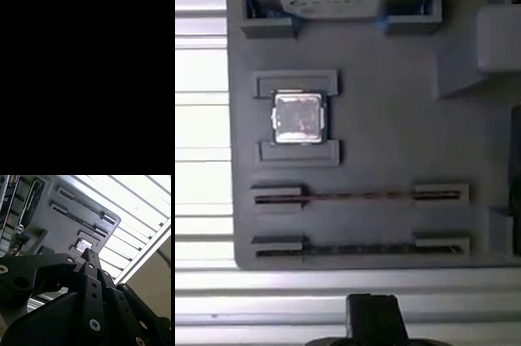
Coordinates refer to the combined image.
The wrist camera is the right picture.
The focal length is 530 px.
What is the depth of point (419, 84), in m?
0.361
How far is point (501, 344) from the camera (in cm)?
37.8
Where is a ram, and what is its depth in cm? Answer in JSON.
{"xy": [361, 197], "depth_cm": 36.2}
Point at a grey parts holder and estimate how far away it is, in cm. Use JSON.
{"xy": [368, 127], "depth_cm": 36.2}
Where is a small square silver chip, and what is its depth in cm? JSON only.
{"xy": [297, 118], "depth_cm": 35.0}
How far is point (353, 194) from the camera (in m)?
0.362
